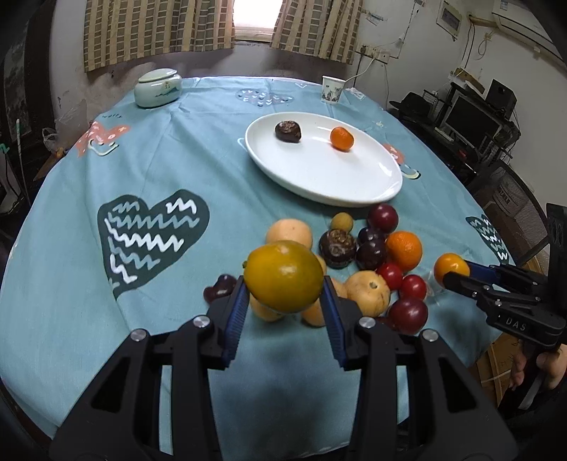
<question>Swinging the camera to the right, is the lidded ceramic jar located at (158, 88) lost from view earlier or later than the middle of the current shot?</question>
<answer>earlier</answer>
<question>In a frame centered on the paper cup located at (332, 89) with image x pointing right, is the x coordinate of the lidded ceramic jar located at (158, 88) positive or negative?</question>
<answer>negative</answer>
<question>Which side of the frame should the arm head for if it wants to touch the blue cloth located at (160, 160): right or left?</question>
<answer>left</answer>
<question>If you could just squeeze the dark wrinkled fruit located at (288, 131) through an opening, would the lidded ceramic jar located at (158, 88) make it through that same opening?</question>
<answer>no</answer>
